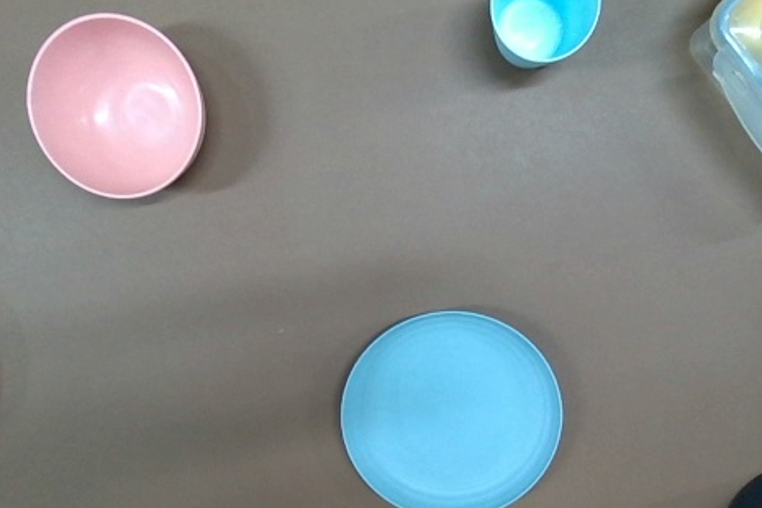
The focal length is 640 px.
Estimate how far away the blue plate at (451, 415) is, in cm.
59.1
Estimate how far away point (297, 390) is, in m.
0.596
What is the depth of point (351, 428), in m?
0.589
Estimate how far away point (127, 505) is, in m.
0.626
